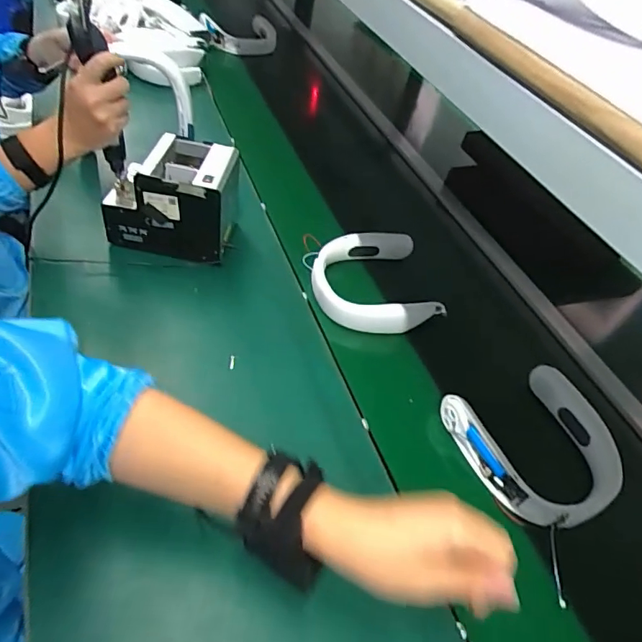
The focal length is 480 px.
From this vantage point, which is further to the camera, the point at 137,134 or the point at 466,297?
the point at 466,297

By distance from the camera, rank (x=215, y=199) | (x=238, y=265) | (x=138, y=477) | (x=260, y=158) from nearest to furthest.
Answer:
(x=138, y=477)
(x=215, y=199)
(x=238, y=265)
(x=260, y=158)

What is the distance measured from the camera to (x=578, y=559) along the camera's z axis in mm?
769

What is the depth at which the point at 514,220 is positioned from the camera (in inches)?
44.66

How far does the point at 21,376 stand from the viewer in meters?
0.362

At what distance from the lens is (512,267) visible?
39.14 inches

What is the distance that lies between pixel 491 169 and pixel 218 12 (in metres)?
1.522

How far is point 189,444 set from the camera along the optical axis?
41.8 centimetres

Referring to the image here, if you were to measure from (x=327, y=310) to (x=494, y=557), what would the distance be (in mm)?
474

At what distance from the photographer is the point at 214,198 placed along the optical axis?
0.696 metres

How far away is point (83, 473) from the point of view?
1.363ft

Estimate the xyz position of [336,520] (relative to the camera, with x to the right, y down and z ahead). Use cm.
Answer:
(1.2, 15.9, 38.3)

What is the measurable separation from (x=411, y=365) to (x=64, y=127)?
1.980 ft

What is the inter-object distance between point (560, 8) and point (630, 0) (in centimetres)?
5.5

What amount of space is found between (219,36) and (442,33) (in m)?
1.236

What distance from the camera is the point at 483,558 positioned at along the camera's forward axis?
0.366 metres

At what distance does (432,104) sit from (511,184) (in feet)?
3.341

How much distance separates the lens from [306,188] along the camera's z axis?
115.7 centimetres

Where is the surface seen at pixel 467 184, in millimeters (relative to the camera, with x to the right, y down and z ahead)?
(344, -320, 1132)

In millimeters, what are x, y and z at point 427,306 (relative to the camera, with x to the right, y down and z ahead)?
(167, -22, 757)

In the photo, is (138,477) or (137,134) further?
(137,134)

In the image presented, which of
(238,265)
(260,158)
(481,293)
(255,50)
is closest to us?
(238,265)
